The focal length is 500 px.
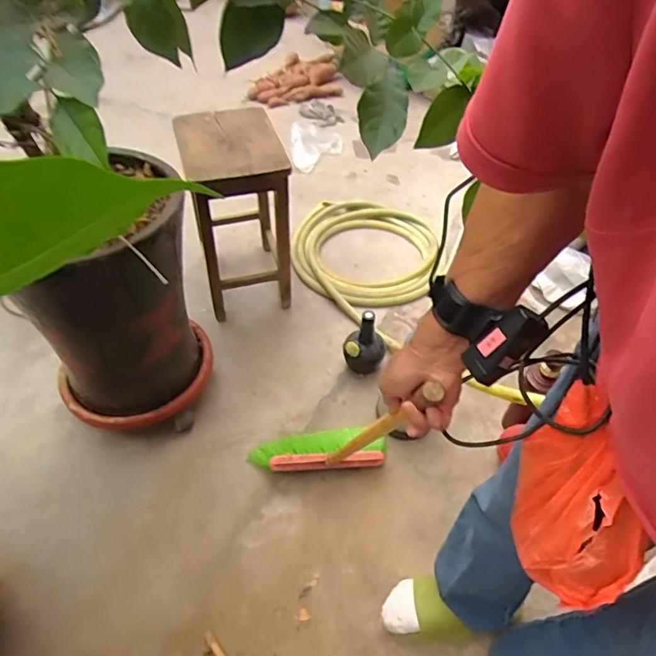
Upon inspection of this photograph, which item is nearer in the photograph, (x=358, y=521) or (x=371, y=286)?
(x=358, y=521)

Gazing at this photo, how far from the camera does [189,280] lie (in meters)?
1.606

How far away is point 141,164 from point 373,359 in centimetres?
66.8

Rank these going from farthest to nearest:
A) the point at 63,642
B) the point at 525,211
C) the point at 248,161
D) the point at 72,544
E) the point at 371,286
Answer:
the point at 371,286 > the point at 248,161 > the point at 72,544 > the point at 63,642 > the point at 525,211

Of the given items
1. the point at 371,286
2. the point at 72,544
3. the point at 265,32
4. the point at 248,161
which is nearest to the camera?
the point at 265,32

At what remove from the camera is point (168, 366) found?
114.0cm

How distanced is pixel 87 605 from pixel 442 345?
861 mm

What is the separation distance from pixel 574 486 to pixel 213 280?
3.583ft

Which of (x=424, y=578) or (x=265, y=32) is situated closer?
(x=265, y=32)

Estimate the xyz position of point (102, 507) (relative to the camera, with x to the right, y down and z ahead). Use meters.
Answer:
(-0.464, 0.369, 1.037)

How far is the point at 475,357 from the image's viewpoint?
423 millimetres

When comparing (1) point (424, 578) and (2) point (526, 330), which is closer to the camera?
(2) point (526, 330)

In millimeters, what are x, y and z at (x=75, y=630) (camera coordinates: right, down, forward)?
(-444, 532, 886)

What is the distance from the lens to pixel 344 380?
1.247m

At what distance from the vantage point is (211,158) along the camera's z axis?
117.2 centimetres

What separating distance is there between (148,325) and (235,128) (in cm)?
59.2

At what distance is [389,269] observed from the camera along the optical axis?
1.526m

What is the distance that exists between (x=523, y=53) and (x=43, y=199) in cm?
20.5

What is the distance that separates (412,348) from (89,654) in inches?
32.56

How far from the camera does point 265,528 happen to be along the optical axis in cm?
100.8

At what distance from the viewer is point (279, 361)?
52.62 inches

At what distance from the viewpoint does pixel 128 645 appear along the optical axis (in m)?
0.873

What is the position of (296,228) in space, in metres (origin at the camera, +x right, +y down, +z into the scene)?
(-0.102, -0.325, 1.649)
